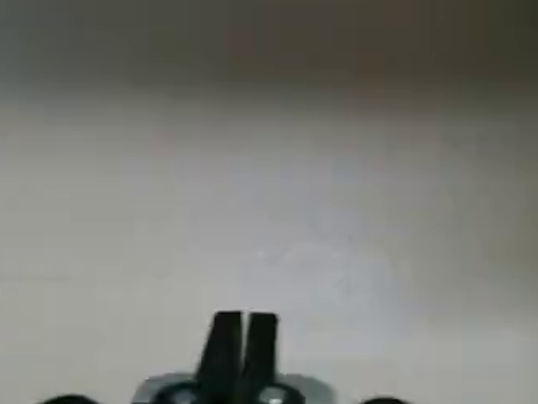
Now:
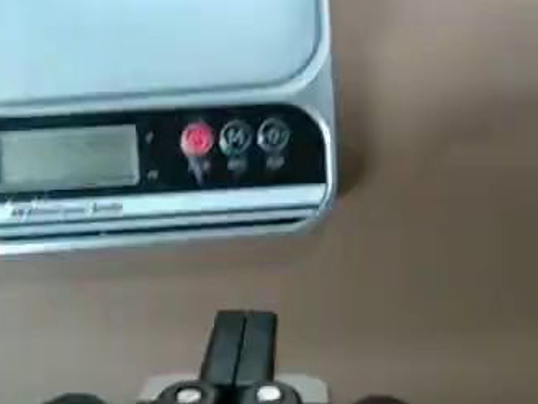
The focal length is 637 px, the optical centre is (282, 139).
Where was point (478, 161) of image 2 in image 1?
out of view
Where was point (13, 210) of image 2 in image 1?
out of view
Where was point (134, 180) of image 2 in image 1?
out of view
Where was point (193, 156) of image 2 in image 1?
out of view
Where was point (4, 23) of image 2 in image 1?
out of view
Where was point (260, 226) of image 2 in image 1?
out of view
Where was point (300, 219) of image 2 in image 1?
out of view
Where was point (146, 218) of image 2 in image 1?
out of view
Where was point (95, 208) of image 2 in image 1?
out of view
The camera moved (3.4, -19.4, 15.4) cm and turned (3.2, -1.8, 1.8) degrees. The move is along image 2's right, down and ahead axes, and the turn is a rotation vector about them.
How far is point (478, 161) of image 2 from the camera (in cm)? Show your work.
Match in image 1: out of view, so can't triangulate
Depth by eye: about 27.3 cm
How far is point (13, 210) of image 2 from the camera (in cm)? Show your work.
Match in image 1: out of view, so can't triangulate
Depth by eye: about 23.8 cm
